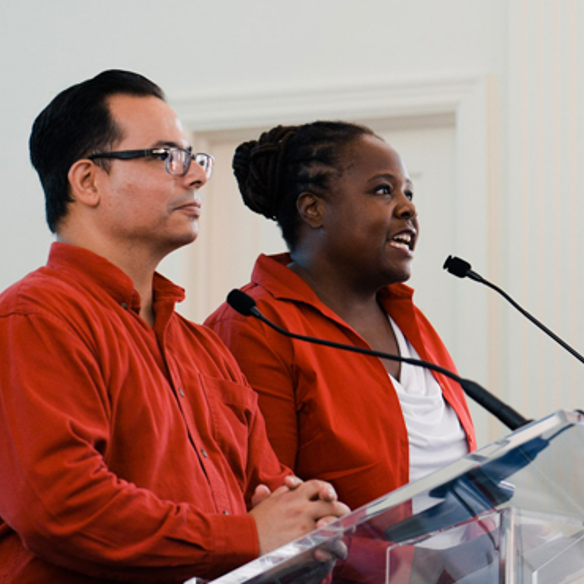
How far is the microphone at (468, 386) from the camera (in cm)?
390.6
